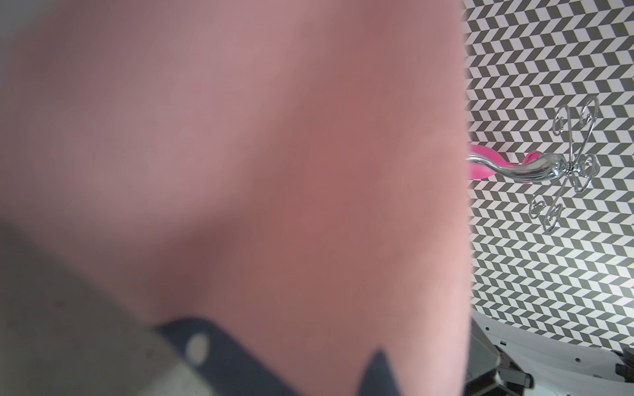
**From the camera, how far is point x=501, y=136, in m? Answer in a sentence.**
From where the picture was taken, point x=501, y=136 is about 0.571 meters away.

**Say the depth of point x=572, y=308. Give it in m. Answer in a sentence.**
Seen from the camera, point x=572, y=308 lies at a depth of 0.577 meters.

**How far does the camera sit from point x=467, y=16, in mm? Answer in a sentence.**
The distance from the camera to point x=467, y=16 is 540 millimeters.

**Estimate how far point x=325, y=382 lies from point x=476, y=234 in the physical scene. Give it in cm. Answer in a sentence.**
Measured point to point, point x=476, y=234 and point x=325, y=382 are 72.4 centimeters apart.

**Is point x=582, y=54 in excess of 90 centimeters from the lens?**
No

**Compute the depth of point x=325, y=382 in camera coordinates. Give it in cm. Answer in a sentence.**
The estimated depth of point x=325, y=382 from the camera is 6.3 centimeters.

